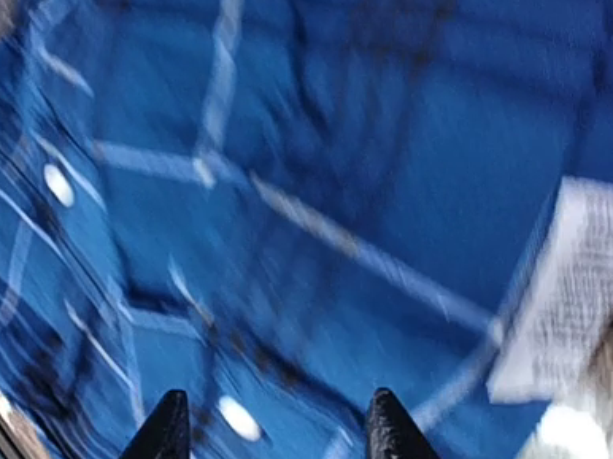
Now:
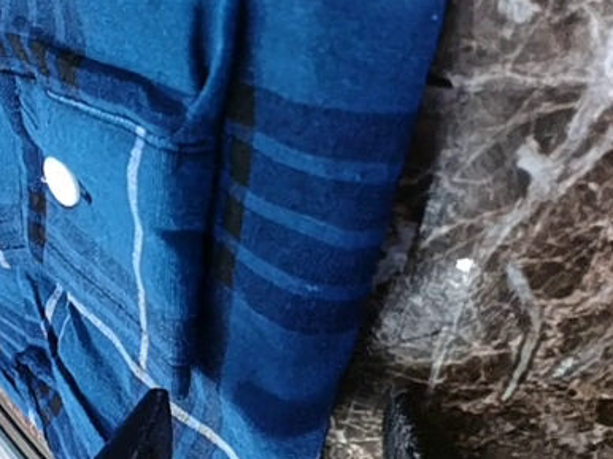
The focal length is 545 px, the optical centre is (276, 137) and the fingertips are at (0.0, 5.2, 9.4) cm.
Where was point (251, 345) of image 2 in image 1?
out of view
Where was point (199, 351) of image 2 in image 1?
out of view
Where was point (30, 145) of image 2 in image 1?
[213, 385]
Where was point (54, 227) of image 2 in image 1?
[219, 439]
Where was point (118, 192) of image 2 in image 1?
[305, 453]
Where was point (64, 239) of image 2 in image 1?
[228, 448]
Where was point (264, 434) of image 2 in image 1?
out of view
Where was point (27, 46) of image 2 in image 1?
[248, 345]
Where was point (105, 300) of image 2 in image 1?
out of view
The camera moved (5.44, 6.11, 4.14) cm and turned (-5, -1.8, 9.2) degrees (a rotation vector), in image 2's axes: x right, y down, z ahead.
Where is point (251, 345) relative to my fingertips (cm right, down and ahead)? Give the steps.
Same point in image 1: out of view, so can't triangulate
Depth by eye: about 9.2 cm
Right of the camera: about -0.4 cm
Down from the camera: about 3.7 cm
From the fingertips = (right, down, depth) - fingertips = (-0.4, 3.7, 9.2) - (0.0, 5.2, 9.4) = (-0.4, -1.5, -0.2) cm
If I closed now, would that point be between the fingertips? maybe
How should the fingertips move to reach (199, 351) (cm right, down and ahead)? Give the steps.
Same point in image 1: out of view, so can't triangulate
Depth by eye: about 10.3 cm
Right of the camera: about -1.5 cm
Down from the camera: about 4.3 cm
From the fingertips = (right, down, depth) - fingertips = (-1.5, 4.3, 10.3) - (0.0, 5.2, 9.4) = (-1.5, -0.9, 0.9) cm
If I closed now, would that point be between the fingertips? maybe
